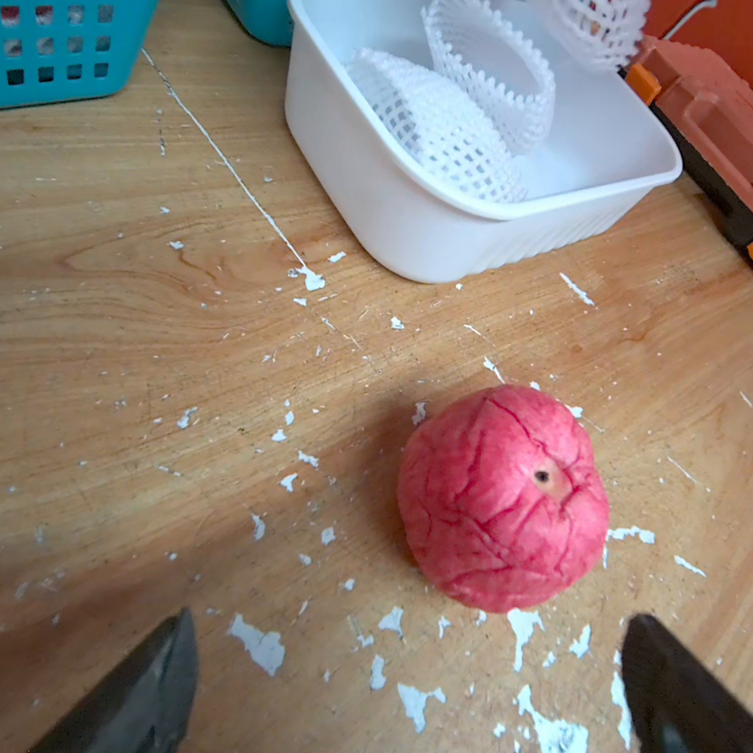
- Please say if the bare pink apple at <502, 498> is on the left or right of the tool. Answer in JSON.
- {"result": "right"}
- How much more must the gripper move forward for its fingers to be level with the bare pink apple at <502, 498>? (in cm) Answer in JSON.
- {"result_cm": 5.0}
